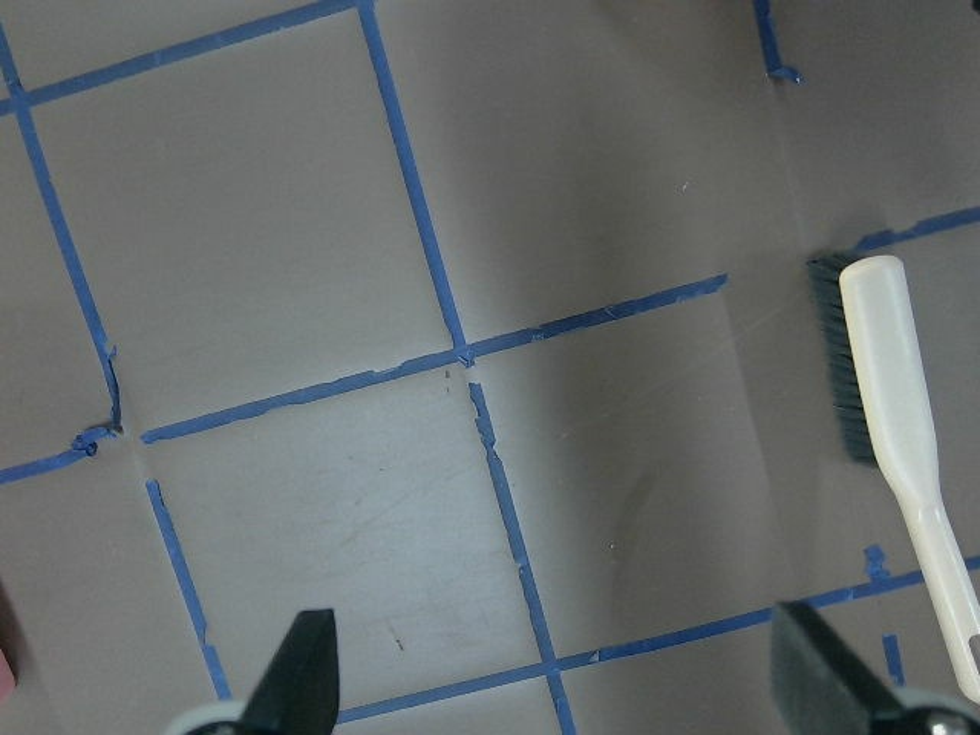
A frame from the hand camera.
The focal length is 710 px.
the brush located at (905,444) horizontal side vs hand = right
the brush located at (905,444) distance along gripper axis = 0.273 meters
